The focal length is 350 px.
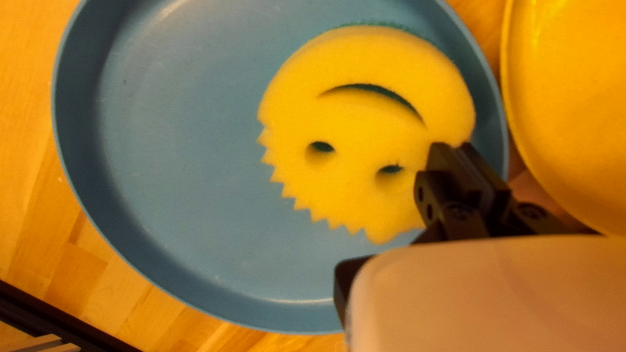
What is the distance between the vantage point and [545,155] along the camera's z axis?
184 millimetres

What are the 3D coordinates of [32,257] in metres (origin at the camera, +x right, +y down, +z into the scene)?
(-0.234, 0.068, 0.287)

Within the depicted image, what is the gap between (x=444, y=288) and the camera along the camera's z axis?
0.069 metres

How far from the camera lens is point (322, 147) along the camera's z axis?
17.7cm

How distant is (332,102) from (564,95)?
0.120 m

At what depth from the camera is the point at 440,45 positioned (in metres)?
0.165

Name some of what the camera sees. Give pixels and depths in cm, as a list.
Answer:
- green underside (374, 89): 15.3 cm

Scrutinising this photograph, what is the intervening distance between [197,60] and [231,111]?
0.033 m

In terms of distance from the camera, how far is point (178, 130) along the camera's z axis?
209 mm

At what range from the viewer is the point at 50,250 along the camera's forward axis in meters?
0.281

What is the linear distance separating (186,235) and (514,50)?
0.749ft

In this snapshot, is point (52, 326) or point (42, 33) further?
point (52, 326)

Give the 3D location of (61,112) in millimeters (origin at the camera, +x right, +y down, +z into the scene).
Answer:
(-139, -35, 190)

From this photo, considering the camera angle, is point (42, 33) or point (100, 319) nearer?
point (42, 33)

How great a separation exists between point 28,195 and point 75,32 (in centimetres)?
15.3

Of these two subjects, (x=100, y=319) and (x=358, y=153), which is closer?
(x=358, y=153)

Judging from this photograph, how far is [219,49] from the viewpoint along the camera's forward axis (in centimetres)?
18.3

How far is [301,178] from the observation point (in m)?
0.175
